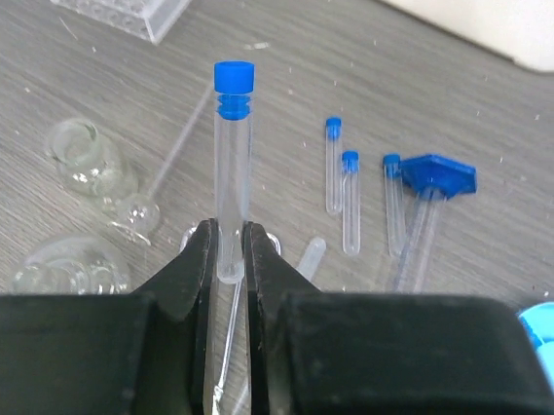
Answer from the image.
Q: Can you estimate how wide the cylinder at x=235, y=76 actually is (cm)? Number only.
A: 1.2
